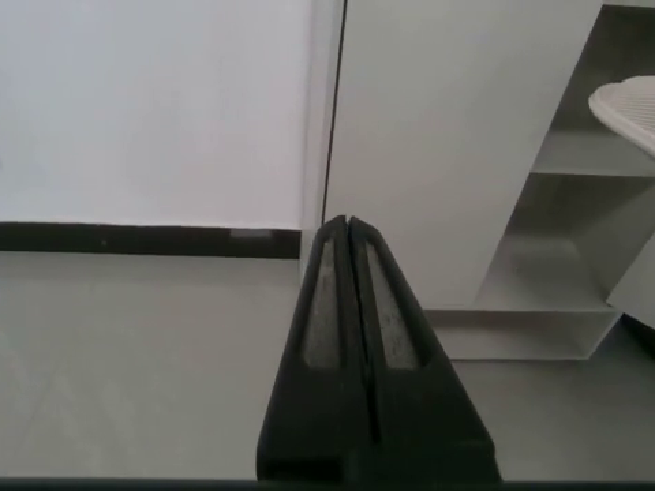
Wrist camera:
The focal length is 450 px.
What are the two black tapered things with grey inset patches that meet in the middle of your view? My gripper fingers
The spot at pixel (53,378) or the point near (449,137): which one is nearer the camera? the point near (449,137)
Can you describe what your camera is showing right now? My closed dark gripper fingers point out over a pale floor, toward a white panel on the left and pale furniture with open compartments on the right.
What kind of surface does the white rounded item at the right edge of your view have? It has a fine textured surface that looks like a mesh or grid.
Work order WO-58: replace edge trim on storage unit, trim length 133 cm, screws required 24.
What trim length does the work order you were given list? The work order lists a trim length of 133 cm.
